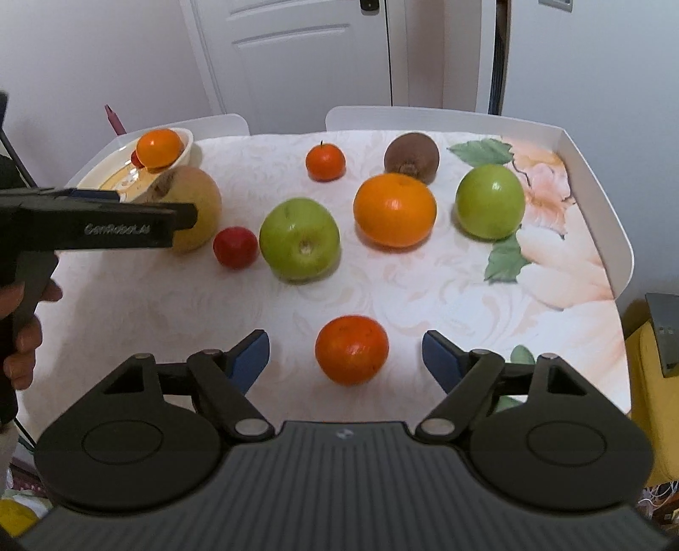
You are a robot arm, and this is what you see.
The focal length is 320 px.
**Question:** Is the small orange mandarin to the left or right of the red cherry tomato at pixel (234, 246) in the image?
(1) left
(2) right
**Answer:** 2

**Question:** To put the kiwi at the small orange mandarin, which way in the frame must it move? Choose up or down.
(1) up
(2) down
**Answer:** 2

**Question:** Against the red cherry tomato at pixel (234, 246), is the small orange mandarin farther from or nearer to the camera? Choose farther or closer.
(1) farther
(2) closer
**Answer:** 2

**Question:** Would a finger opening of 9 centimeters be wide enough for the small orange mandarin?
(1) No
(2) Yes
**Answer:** 2

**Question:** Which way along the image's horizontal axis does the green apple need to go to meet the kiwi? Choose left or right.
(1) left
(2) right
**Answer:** 2

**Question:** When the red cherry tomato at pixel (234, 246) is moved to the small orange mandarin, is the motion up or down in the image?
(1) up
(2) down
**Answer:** 2

